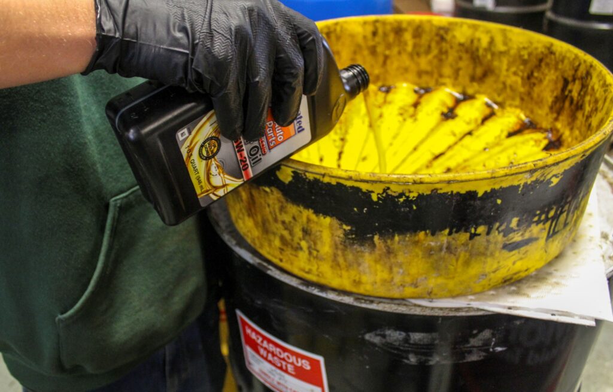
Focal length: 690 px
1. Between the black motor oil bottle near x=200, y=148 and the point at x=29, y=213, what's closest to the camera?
the black motor oil bottle near x=200, y=148
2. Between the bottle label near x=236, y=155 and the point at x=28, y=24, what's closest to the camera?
the point at x=28, y=24
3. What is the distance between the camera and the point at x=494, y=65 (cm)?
95.2 cm
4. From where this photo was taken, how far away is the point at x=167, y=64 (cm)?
58.0 cm
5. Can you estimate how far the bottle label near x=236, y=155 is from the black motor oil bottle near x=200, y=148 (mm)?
42 mm
